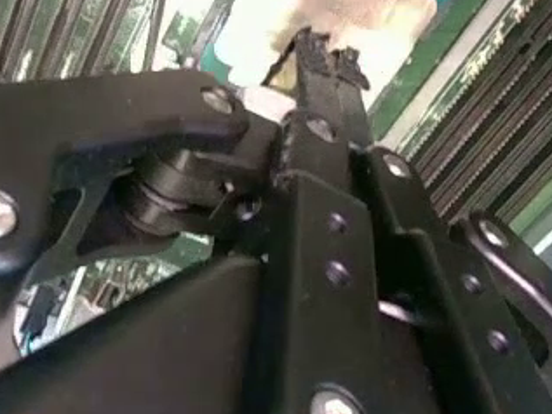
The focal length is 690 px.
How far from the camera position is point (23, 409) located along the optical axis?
0.187ft

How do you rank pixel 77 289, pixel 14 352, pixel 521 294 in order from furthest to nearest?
pixel 77 289
pixel 521 294
pixel 14 352

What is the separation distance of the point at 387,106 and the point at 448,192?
3.5 centimetres

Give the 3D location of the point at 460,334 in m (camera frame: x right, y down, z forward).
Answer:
(0.022, 0.015, 0.085)

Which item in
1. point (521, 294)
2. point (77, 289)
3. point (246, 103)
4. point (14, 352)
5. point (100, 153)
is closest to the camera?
point (14, 352)

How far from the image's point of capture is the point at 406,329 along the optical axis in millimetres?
93

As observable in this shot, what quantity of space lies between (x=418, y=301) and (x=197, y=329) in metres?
0.035

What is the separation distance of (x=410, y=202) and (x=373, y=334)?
4.4 centimetres

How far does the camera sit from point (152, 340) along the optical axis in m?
0.069

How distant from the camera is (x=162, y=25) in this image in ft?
0.548

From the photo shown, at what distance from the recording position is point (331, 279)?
0.085 m

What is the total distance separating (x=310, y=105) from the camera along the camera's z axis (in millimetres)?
133

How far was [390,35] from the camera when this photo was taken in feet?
0.531

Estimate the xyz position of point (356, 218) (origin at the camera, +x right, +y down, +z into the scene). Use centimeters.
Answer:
(1.1, 0.1, 9.7)

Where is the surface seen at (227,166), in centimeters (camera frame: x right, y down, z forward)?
(-0.8, -0.7, 10.8)

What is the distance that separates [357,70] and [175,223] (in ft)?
0.215

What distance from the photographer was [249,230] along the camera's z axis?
0.336ft

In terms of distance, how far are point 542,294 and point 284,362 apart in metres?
0.059

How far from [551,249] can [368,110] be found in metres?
0.071

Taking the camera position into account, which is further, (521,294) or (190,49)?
(190,49)

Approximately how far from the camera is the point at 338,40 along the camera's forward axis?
16.3 cm

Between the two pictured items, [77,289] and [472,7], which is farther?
[77,289]
